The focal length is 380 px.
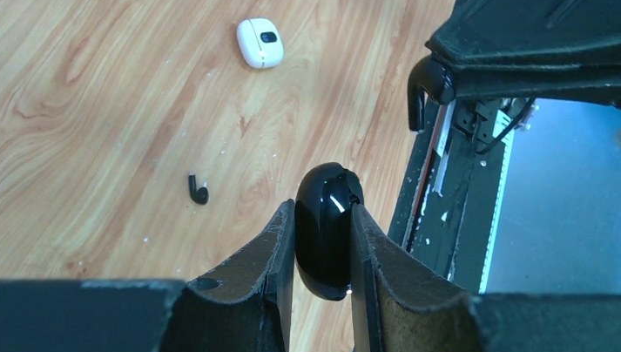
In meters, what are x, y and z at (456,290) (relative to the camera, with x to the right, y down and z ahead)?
(0.030, 0.024, 0.077)

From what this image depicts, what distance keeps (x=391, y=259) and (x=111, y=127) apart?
0.33m

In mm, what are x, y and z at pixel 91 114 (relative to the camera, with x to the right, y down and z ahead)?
(-195, -55, 341)

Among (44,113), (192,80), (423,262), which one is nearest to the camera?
(44,113)

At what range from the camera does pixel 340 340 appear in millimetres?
400

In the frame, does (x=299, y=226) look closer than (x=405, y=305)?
No

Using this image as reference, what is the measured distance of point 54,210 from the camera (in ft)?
1.05

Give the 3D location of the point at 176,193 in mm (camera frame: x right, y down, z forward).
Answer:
(-125, 17, 359)

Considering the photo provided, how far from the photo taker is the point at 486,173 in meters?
0.52

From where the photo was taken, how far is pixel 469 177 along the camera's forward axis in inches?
20.13

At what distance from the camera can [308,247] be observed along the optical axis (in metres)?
0.14

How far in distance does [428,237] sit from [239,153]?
25.6cm

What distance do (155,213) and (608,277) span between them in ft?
2.28

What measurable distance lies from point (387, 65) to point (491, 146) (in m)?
0.20

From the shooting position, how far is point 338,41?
0.46 metres

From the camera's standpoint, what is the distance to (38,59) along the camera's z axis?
332mm

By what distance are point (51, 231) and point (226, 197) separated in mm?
144

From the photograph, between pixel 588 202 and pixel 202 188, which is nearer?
pixel 202 188

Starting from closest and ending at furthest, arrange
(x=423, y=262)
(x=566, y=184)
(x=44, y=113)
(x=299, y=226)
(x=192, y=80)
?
(x=299, y=226) < (x=44, y=113) < (x=192, y=80) < (x=423, y=262) < (x=566, y=184)

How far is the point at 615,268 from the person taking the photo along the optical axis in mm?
610

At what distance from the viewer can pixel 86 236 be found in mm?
325

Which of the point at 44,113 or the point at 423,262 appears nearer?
the point at 44,113

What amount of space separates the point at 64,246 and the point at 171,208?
0.284 feet
